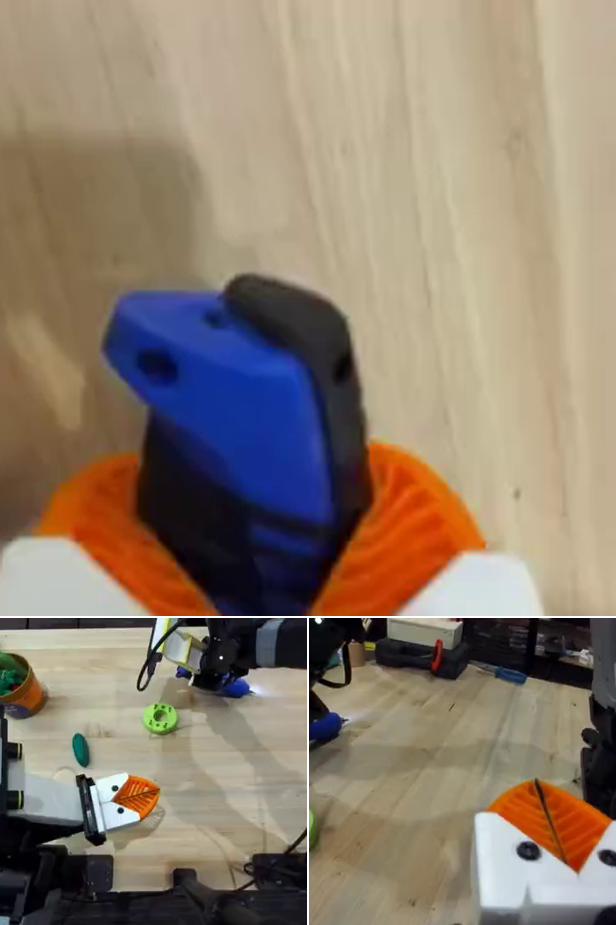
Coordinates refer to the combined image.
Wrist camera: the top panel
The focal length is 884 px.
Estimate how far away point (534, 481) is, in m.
0.307
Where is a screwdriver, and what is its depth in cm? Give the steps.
Position in the image: (233, 397)
Edges: (152, 531), (371, 485)
Size in pixels = sqrt((371 - 152)^2 + (531 - 485)^2) = 224 px
Actual size: about 4.3 cm
Depth = focal length * actual size / size in pixels = 884 * 4.3 / 224 = 17.0 cm
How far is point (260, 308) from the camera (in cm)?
16.2
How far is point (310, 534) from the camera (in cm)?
16.6
